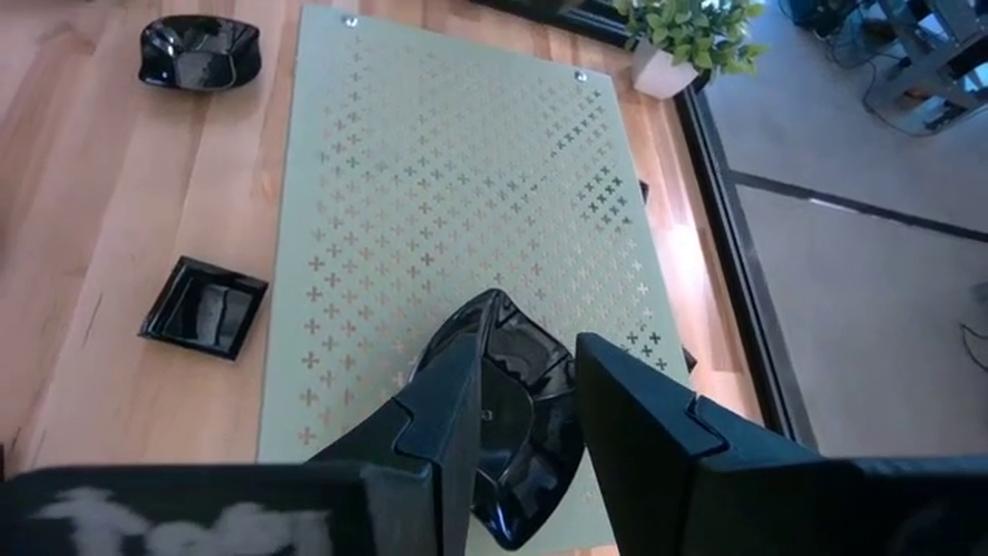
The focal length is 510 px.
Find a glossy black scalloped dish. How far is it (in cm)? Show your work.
Position in the image: (530, 423)
Edge pixels: (463, 306), (555, 506)
Span in pixels = sqrt((555 - 463)**2 + (506 - 306)**2) = 220 px
Actual span ~ 9.5 cm
Distance from the camera = focal length * actual span / span in pixels = 510 * 9.5 / 220 = 22.0 cm
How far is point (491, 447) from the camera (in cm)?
21.8
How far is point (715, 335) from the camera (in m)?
0.522
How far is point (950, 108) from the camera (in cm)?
297.2
